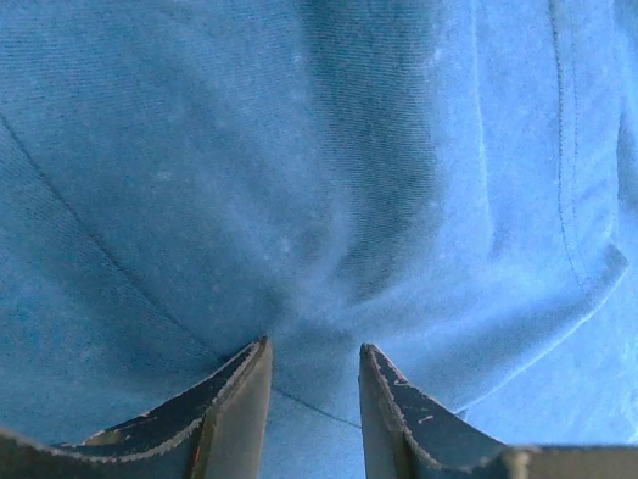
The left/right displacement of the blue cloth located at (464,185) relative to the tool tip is 5 centimeters to the right.
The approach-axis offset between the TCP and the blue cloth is 5 centimeters.
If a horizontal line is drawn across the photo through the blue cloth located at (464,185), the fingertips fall below it.
